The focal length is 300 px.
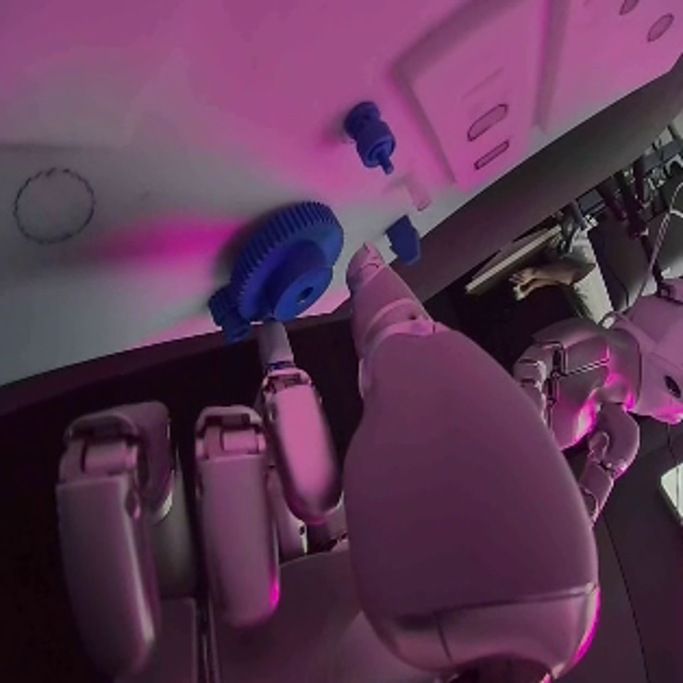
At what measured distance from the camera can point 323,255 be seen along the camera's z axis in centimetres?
13.1

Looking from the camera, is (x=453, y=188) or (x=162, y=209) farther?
(x=453, y=188)

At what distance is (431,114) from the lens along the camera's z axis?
9.8cm

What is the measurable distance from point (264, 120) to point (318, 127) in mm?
21

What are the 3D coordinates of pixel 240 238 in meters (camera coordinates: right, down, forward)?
(-0.044, -0.036, 0.121)

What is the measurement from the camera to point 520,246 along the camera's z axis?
1303mm

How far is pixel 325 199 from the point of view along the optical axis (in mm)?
132

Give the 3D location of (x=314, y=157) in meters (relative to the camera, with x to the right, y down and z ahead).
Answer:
(-0.011, -0.056, 0.104)

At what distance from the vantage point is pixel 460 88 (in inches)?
3.52

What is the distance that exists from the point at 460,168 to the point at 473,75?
2.57 inches

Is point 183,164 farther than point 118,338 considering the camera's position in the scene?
No

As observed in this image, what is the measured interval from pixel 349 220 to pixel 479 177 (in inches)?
3.59

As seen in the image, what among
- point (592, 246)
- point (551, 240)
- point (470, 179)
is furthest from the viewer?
point (551, 240)

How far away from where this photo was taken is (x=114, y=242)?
7.8 cm

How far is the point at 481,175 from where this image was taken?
169 mm

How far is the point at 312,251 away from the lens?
0.127 meters

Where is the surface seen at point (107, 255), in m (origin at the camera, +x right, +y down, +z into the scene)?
(-0.079, -0.025, 0.080)

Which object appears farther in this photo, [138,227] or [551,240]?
[551,240]

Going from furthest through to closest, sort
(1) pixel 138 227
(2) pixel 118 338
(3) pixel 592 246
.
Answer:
(3) pixel 592 246 → (2) pixel 118 338 → (1) pixel 138 227

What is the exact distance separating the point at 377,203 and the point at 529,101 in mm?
95

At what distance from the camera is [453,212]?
0.227 metres

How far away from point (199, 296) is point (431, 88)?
127 millimetres

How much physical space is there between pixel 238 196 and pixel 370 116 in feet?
0.171
